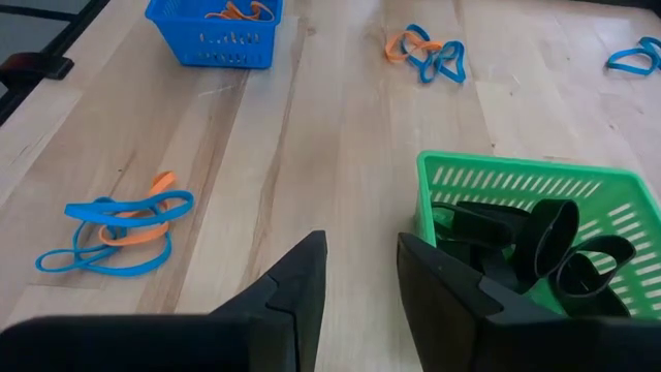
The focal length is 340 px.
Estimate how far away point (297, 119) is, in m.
0.302
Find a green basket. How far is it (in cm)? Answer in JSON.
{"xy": [490, 180], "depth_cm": 23.0}
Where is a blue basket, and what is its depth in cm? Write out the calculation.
Pixel: (212, 41)
Opposite edges: (161, 34), (274, 34)
Apparent size = 274 - 161 = 113 px
Real size ≈ 9.8 cm
Depth = focal length · real size / apparent size = 340 · 9.8 / 113 = 29.5 cm
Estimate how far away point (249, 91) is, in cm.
31.7
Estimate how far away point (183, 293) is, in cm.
20.9
